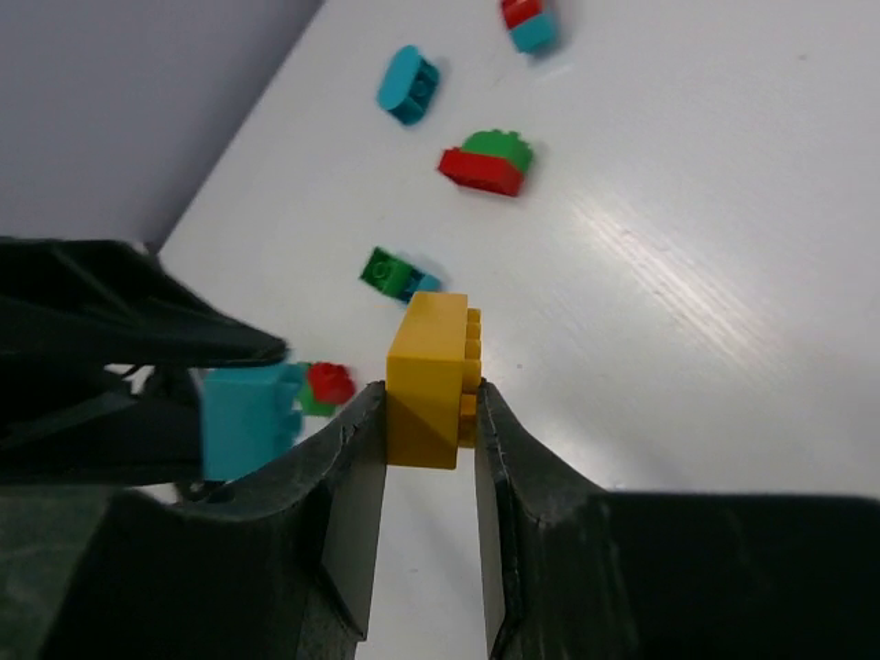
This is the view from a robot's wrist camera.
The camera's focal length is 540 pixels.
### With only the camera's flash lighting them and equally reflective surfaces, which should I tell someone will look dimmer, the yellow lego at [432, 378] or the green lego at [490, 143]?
the green lego

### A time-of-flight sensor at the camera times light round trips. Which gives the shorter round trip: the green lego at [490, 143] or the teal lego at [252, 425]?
the teal lego

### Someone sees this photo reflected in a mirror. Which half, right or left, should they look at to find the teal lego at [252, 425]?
right

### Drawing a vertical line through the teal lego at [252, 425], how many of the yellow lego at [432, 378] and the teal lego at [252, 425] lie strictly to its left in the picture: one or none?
none

